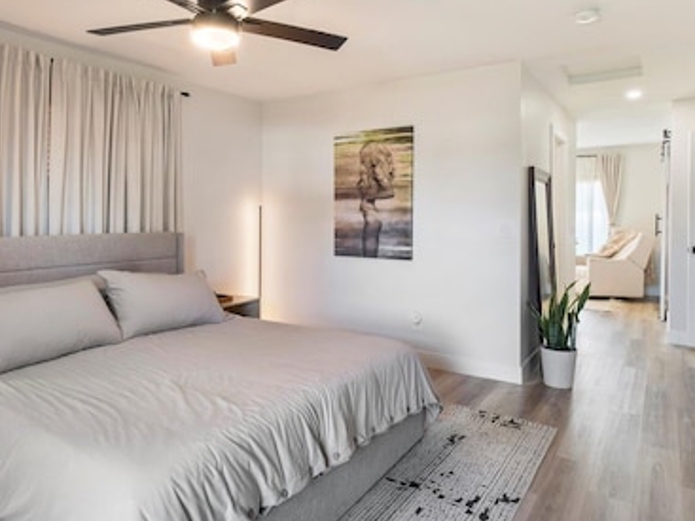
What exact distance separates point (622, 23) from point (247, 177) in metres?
3.32

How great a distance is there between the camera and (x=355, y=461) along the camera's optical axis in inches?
95.3

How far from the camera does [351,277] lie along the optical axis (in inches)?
195

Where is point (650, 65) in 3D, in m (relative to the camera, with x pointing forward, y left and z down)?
(4.22, -2.32, -1.54)

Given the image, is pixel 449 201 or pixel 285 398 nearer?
pixel 285 398

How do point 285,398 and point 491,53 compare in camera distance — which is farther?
point 491,53

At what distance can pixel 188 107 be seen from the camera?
4.35 meters

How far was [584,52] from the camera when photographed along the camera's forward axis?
12.5 ft

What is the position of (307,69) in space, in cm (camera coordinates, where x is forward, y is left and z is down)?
(408, 34, -156)

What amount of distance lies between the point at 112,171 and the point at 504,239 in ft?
9.96

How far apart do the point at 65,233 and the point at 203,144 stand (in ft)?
5.35

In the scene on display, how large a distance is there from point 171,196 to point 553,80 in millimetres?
3436

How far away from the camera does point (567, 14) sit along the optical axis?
10.0 feet

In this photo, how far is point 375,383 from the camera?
8.36ft

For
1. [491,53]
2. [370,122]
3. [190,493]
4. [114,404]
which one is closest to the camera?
[190,493]

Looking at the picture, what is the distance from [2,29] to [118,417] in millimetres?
2701

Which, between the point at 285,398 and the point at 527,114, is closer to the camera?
the point at 285,398

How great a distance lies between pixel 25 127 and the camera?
10.0ft

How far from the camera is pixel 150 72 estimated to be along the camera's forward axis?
3955mm

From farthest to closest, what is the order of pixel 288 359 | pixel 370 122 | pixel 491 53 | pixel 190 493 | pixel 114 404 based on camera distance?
pixel 370 122 > pixel 491 53 > pixel 288 359 > pixel 114 404 > pixel 190 493

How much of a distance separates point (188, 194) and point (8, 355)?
2447 millimetres

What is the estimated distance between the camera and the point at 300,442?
200 cm

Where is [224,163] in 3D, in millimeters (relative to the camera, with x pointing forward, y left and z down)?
(4809, 1197, -935)
